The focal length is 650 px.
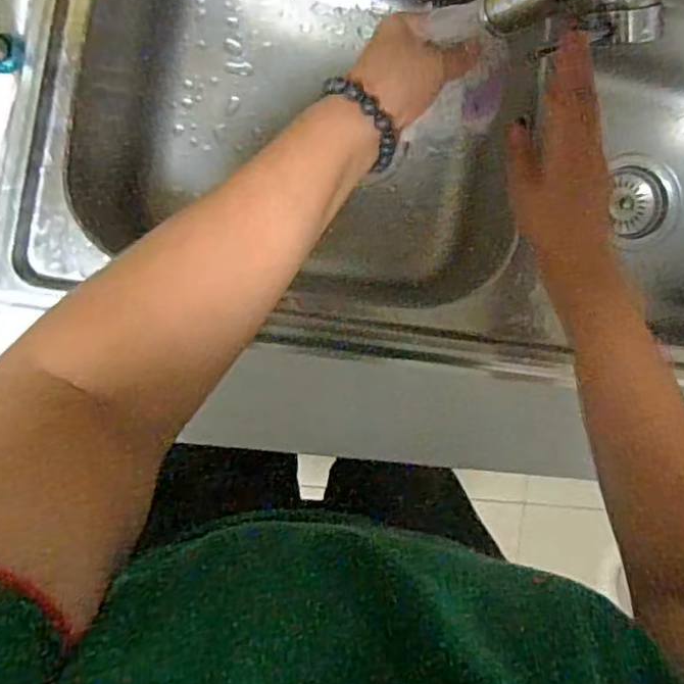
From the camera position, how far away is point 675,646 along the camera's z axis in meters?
0.39

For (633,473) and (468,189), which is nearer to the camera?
(633,473)

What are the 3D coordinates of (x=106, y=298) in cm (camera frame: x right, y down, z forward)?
(-10.4, -2.3, 31.3)

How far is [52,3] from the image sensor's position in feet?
1.57

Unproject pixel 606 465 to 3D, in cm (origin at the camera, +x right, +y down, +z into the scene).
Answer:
(17.4, 7.9, 41.8)

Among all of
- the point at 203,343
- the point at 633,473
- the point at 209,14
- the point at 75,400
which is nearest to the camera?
the point at 75,400

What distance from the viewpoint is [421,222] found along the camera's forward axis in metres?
0.70

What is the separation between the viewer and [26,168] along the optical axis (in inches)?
19.63

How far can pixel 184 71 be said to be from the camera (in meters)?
0.67

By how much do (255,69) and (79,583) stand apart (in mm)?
555

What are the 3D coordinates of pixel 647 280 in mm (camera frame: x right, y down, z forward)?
(364, -73, 722)

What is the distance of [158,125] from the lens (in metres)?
0.67

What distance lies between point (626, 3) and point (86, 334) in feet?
1.43

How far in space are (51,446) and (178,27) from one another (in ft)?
1.75

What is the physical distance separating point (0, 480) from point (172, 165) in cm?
48.0

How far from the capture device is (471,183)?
2.231 ft

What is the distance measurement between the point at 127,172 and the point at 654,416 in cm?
52.6

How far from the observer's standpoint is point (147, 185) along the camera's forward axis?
675 millimetres

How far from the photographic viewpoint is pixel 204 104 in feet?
2.23

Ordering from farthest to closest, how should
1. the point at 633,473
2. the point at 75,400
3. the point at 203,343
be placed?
the point at 633,473 > the point at 203,343 > the point at 75,400

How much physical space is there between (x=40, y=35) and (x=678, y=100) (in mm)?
642

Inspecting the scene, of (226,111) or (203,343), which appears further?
(226,111)

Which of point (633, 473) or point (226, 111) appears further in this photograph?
point (226, 111)
